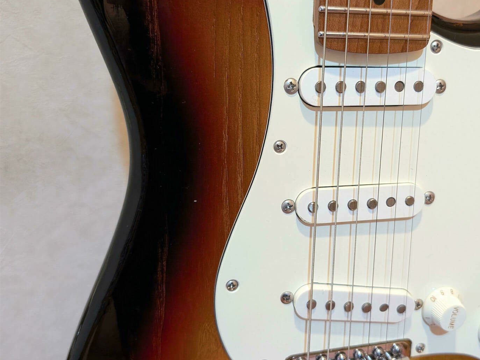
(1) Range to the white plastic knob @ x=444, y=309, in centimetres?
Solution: 37.7 cm.
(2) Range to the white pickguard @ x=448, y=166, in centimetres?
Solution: 37.3 cm.
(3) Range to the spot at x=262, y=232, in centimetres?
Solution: 34.8 cm.
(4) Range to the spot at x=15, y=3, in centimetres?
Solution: 40.2 cm.
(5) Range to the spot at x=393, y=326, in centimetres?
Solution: 38.6 cm.
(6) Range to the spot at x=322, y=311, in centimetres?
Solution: 36.9 cm.
